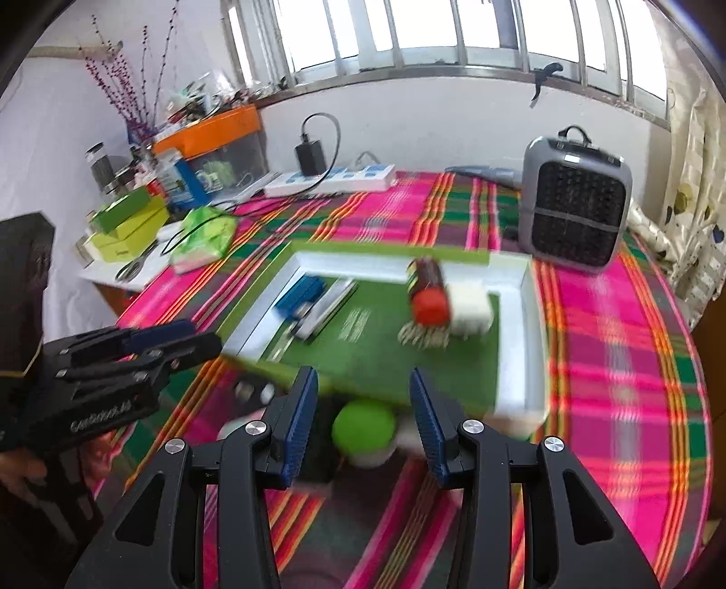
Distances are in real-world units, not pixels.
Distance between pixel (426, 284) and pixel (266, 418) please
Say it as you would aloud.

sixteen centimetres

Quick one: depth of pixel (426, 284)? Say it as you would aloud.

twenty-one centimetres

Pixel (159, 418) is how far from the camera? Say it as you would aloud.

nineteen centimetres

Can you tell if pixel (232, 224) is more than 20 centimetres away from the camera? True or false?

true

Work out how far pixel (232, 224) is from pixel (159, 418). Say it as you would aloud.

thirty-three centimetres

Do you think pixel (461, 377) or pixel (266, 418) is closer to the camera?

pixel (266, 418)

